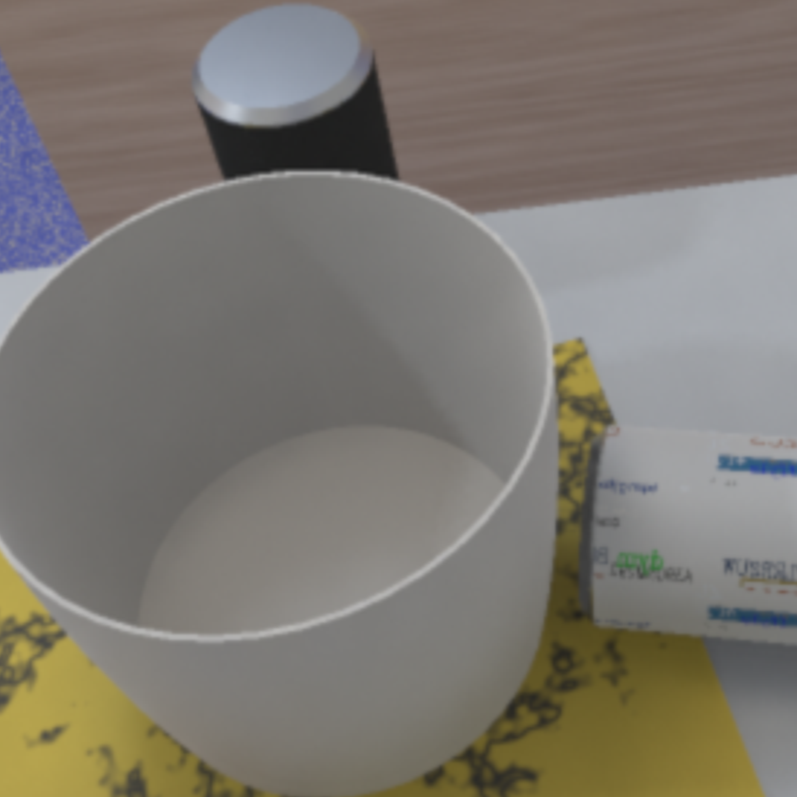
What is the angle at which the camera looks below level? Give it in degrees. 51
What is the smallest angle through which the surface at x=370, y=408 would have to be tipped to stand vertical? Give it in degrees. 8
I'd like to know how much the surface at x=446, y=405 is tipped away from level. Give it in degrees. 83
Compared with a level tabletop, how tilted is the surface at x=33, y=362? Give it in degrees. 89
